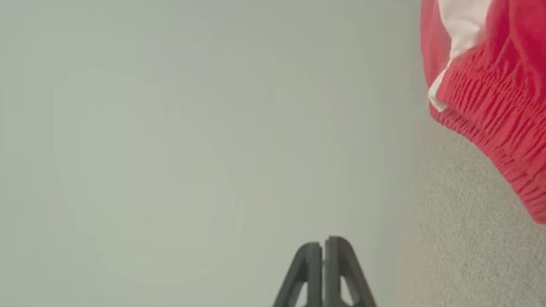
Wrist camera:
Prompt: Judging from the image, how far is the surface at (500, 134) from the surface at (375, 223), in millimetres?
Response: I get 686 millimetres.

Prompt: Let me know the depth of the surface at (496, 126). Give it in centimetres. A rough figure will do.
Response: Somewhere near 14 centimetres.

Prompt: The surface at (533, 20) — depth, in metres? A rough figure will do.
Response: Looks like 0.13 metres.

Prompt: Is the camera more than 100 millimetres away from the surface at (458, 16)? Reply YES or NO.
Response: YES

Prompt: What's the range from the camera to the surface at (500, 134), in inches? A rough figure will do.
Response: Somewhere near 6 inches.

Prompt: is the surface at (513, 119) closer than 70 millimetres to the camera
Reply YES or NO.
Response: NO

